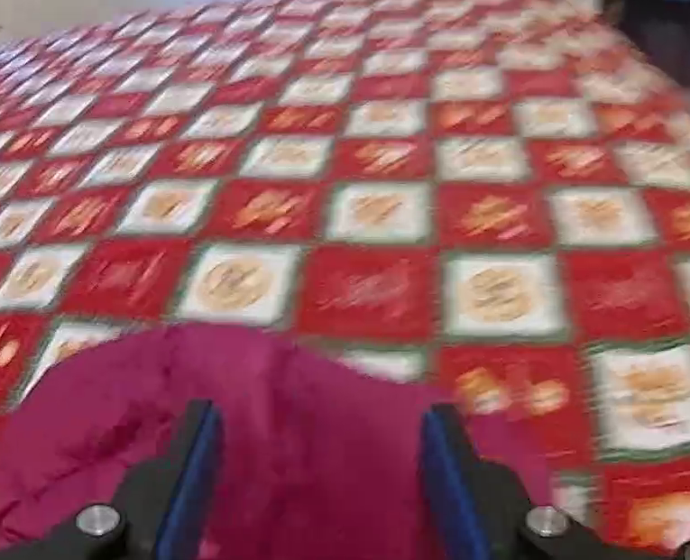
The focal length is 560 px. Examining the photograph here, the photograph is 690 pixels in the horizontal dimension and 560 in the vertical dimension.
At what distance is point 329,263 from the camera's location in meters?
0.425

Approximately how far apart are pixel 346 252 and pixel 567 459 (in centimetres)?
23.0

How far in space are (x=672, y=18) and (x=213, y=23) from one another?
12.237ft

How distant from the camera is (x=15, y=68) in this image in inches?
40.39

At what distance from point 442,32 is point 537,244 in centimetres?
57.4

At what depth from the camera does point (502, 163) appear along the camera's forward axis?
52.0 centimetres

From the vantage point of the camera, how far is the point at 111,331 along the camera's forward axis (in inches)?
15.10

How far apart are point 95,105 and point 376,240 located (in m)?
0.548

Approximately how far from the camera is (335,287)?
406 mm

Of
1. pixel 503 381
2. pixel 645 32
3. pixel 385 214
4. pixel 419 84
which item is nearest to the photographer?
pixel 503 381

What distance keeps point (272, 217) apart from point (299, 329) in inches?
5.16

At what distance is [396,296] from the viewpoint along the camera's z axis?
1.294 ft

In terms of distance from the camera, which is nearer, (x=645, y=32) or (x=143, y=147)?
(x=143, y=147)

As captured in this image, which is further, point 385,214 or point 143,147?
point 143,147

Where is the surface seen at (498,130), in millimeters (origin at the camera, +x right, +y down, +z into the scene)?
(169, -163, 573)

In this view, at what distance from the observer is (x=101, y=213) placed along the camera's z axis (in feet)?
1.649

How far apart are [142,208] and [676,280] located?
1.544ft

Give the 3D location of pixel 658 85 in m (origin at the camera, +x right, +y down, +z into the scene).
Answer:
(0.459, -0.279, 0.673)

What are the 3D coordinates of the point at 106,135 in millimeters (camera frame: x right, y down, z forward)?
(-307, -188, 652)

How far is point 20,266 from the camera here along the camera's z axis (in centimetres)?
45.2

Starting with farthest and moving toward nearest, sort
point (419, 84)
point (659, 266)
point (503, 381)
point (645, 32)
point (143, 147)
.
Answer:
1. point (645, 32)
2. point (419, 84)
3. point (143, 147)
4. point (659, 266)
5. point (503, 381)

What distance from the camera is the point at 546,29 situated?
843mm

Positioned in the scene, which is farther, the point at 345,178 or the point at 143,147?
the point at 143,147
